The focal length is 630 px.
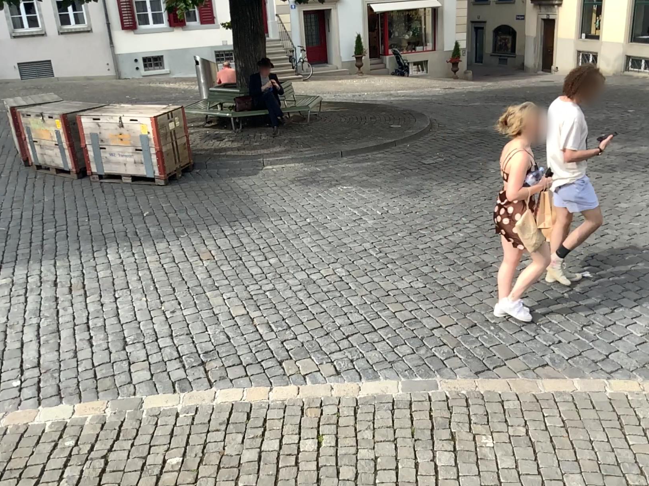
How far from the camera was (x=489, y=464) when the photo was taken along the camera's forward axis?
3438 mm

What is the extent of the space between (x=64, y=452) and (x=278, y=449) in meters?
1.29

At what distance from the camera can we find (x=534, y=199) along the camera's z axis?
174 inches

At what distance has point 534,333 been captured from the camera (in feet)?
15.9

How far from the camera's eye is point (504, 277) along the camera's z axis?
4.87 m

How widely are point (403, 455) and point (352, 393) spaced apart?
74cm

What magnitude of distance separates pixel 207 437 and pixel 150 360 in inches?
42.9

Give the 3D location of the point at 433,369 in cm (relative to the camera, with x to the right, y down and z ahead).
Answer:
(77, 90, 446)

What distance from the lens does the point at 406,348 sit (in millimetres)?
4727

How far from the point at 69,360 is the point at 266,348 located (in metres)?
1.46

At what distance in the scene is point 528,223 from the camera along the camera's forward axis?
14.8 ft

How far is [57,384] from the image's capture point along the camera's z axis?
451cm

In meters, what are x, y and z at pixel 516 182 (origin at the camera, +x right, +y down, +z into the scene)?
(1.33, -0.42, 4.37)

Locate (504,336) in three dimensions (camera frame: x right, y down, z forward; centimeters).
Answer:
(139, 72, 483)

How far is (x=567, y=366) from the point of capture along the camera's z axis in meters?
4.41

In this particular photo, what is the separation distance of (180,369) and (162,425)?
635 mm

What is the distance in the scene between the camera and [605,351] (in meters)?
4.55

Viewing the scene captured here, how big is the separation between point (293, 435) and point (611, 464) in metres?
1.81
